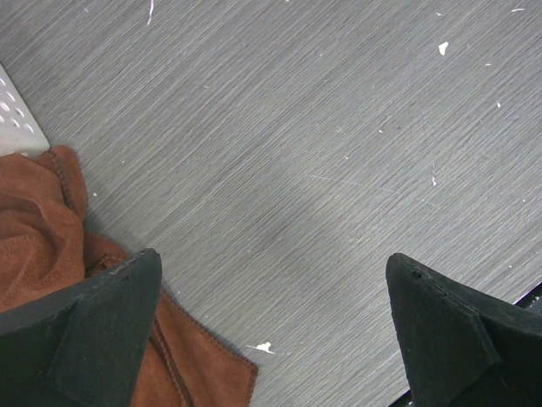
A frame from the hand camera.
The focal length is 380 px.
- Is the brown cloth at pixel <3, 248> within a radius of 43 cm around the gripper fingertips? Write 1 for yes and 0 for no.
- 1
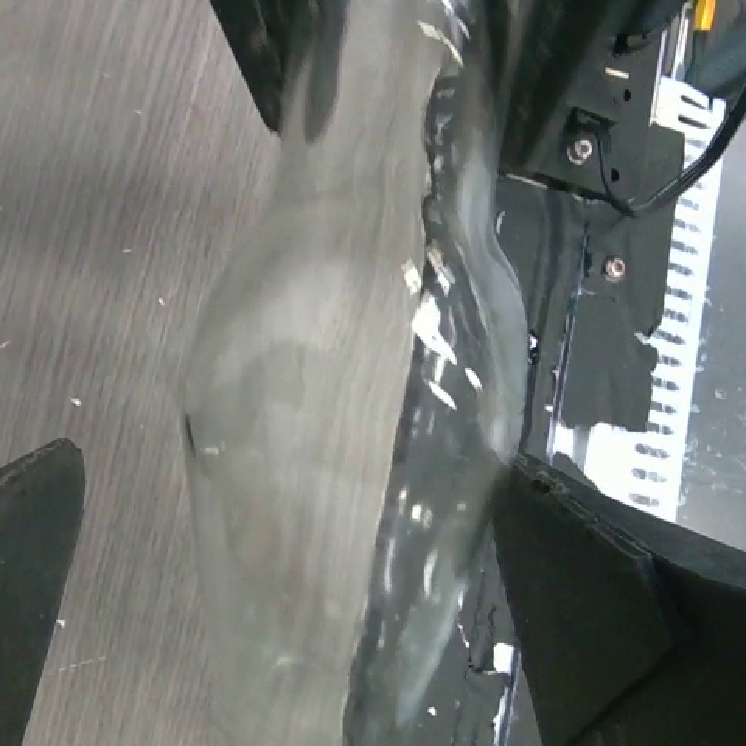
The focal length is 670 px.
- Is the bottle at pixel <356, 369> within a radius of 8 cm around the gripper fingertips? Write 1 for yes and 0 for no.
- 1
